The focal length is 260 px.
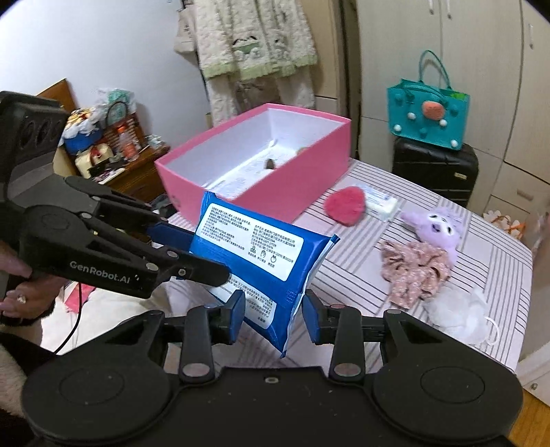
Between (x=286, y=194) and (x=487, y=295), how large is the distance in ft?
1.04

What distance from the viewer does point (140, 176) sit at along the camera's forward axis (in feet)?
3.38

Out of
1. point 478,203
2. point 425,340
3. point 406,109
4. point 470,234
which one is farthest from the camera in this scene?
point 478,203

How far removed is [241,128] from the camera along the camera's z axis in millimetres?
478

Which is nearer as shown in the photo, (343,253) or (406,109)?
(343,253)

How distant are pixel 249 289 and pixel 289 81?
123.6 cm

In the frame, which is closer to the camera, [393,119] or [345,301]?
[345,301]

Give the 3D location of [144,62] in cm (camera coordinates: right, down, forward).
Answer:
(-69.7, -96.6, 103.4)

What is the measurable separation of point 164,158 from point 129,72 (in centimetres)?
115.2

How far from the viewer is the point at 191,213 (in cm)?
38.1

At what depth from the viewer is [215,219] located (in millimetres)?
196

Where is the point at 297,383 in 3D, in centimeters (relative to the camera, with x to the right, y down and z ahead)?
(0.7, 3.6, 5.6)

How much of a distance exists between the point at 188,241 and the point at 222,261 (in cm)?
4.1

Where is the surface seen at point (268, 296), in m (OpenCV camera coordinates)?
(-0.002, 0.038, 0.164)

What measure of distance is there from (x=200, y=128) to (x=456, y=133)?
1437mm

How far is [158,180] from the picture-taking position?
3.649ft

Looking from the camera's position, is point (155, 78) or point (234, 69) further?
point (155, 78)

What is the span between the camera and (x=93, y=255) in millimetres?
99

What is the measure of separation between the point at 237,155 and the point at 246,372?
0.49 metres

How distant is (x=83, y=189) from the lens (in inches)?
6.31

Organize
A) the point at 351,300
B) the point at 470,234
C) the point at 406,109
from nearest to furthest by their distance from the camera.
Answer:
the point at 351,300, the point at 470,234, the point at 406,109

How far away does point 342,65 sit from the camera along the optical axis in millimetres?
1021

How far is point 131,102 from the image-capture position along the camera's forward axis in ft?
3.40
